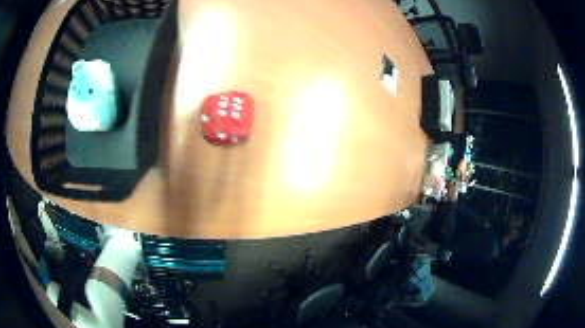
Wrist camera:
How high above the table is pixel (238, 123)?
It's 5.5 centimeters up.
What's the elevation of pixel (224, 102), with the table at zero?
It's 4.9 centimeters up.
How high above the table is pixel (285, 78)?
Its height is 0.0 centimeters.
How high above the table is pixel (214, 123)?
Its height is 4.9 centimeters.
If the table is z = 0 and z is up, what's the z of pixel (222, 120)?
It's 5.3 centimeters up.
